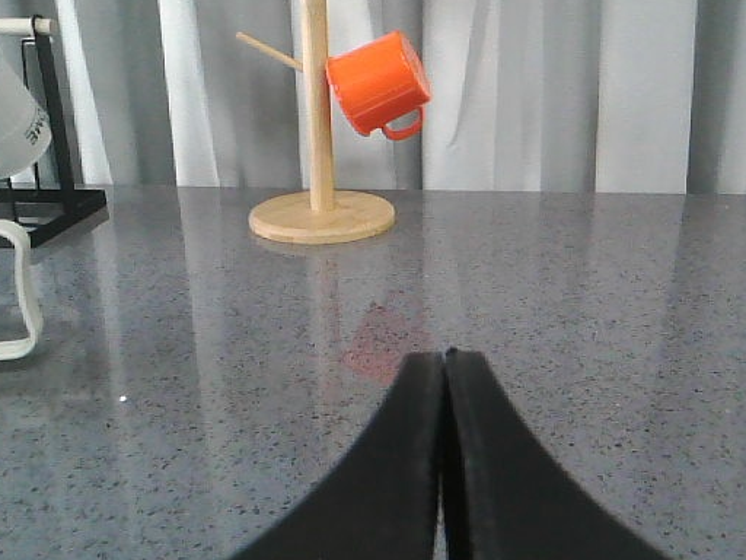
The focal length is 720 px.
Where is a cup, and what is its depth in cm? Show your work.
Position in the image: (379, 80)
Opposite edges: (363, 45), (403, 139)
Apparent size = √((403 − 363)² + (139 − 45)²) = 102 px
Physical size ≈ 9.1 cm
Distance from the camera = focal length × physical size ÷ apparent size = 720 × 9.1 ÷ 102 = 64.2 cm
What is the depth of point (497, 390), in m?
0.099
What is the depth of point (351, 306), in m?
0.488
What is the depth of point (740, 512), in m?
0.295
